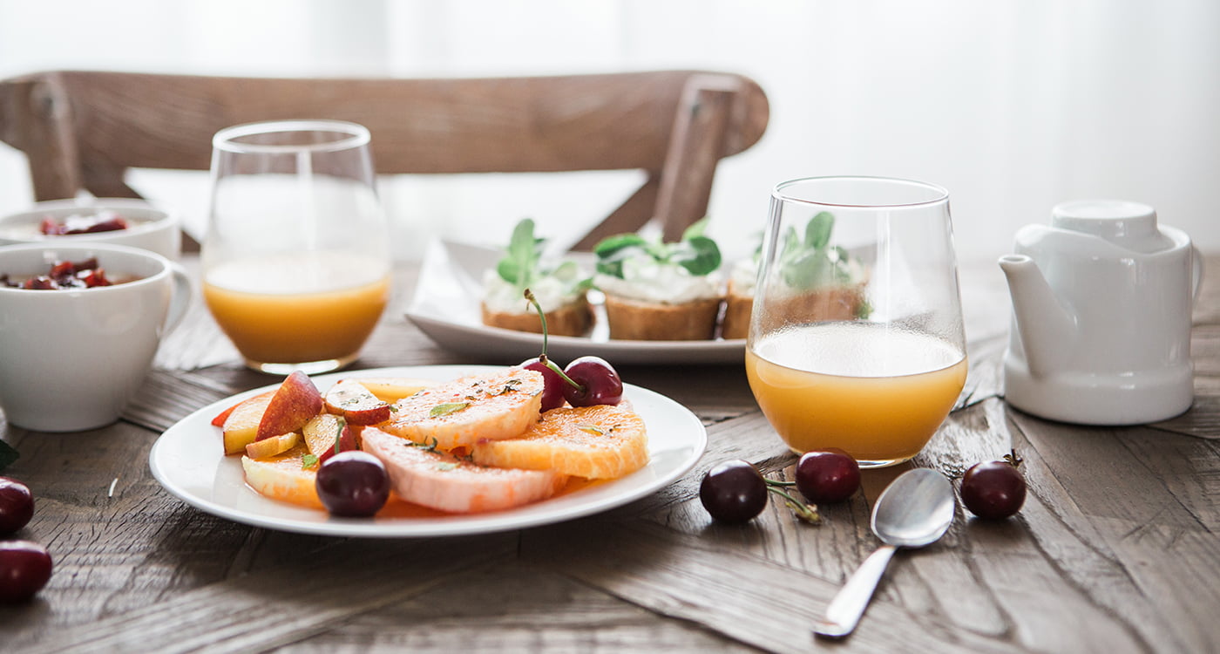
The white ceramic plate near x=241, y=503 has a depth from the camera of 22.9 in.
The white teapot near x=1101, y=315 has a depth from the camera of 27.3 in.
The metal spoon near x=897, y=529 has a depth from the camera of 23.1 in.
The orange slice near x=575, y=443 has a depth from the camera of 23.5 in.
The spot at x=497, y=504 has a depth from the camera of 22.3 in.
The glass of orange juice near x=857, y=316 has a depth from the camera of 24.5 in.
